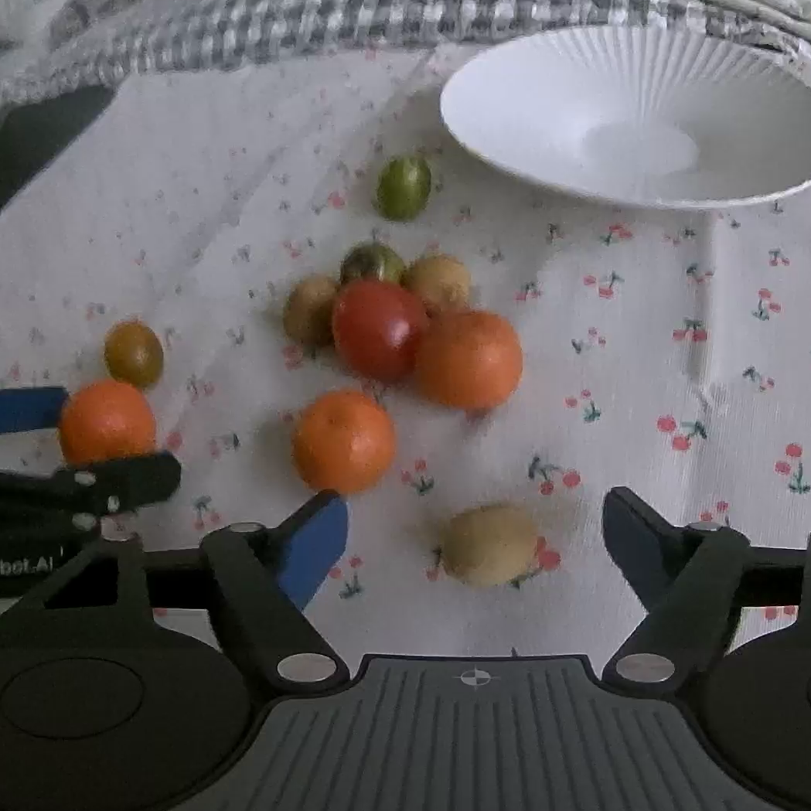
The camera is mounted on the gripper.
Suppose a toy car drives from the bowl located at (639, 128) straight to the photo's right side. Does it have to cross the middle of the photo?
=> no
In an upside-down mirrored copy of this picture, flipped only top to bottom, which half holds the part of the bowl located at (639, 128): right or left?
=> right
